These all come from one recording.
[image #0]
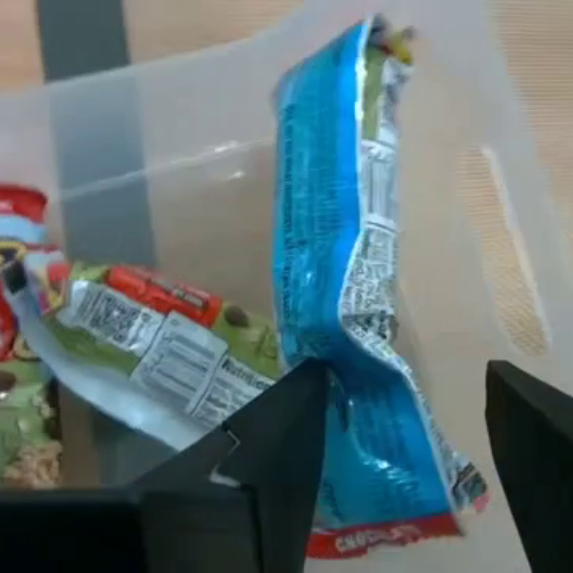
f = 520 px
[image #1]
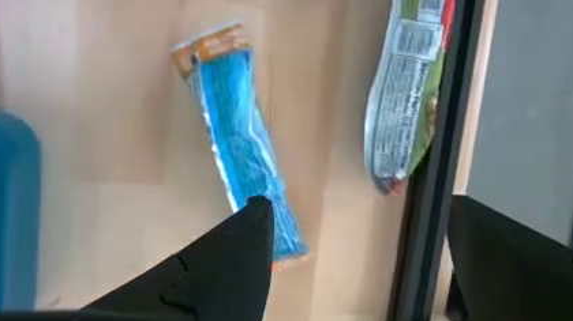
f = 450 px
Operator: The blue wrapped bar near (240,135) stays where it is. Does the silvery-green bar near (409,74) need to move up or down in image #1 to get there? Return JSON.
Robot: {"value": "down"}
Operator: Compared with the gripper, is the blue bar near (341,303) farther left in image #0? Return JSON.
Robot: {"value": true}
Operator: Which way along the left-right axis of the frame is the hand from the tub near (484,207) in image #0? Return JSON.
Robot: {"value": "left"}
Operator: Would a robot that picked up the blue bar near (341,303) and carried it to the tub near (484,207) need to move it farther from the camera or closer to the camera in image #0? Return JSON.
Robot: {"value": "farther"}
